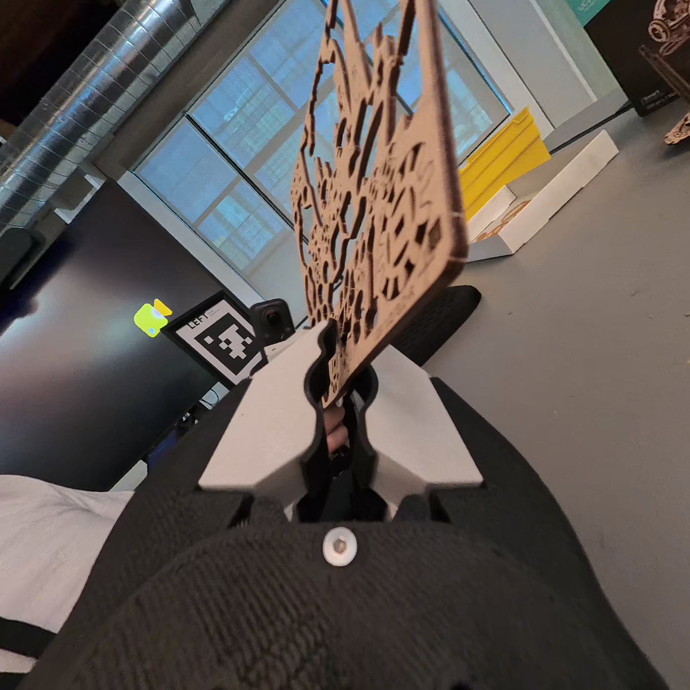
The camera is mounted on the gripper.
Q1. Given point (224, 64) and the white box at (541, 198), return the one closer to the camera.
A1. The white box at (541, 198).

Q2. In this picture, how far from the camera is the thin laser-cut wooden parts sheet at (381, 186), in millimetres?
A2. Around 80 mm.

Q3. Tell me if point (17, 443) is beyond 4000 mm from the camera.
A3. No.

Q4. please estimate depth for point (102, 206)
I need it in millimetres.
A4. Around 1324 mm.

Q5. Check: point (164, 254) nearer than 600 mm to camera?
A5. No.

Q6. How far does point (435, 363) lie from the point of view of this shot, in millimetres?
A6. Around 302 mm.

